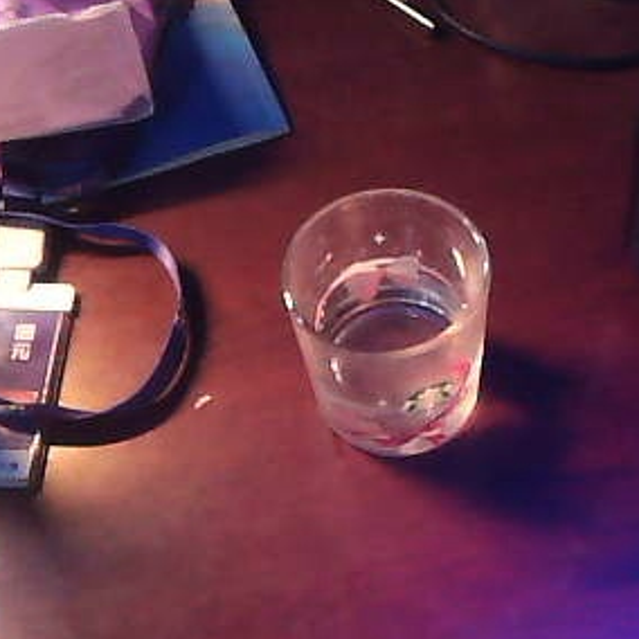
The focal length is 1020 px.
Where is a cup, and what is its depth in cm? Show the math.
Location: (388, 266)
Endpoints: (385, 190), (385, 455)
Apparent span = 455 - 190 = 265 px
Actual span: about 11.2 cm
Distance = focal length * actual span / apparent span = 1020 * 11.2 / 265 = 43.1 cm
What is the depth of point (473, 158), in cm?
52.7
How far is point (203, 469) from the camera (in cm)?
44.3
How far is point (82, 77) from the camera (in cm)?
48.4
